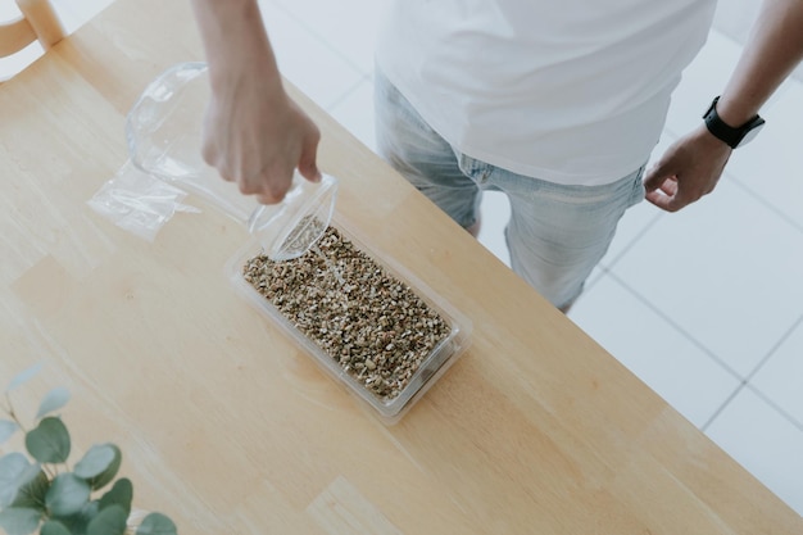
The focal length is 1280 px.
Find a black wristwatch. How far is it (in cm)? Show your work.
Location: (729, 130)
Opposite edges: (703, 118), (754, 135)
Span in pixels = √((754 - 703)² + (135 - 118)²) = 54 px
True span ≈ 6.9 cm
Depth = focal length × true span / span in pixels = 1280 × 6.9 / 54 = 163.6 cm
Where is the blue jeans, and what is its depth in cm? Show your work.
Location: (536, 203)
Opposite edges: (377, 123), (603, 254)
Span in pixels = √((603 - 377)² + (254 - 123)²) = 261 px
True span ≈ 34.8 cm
Depth = focal length × true span / span in pixels = 1280 × 34.8 / 261 = 170.7 cm
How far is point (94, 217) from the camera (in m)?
1.658
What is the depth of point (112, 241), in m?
1.648
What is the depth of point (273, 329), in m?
1.615
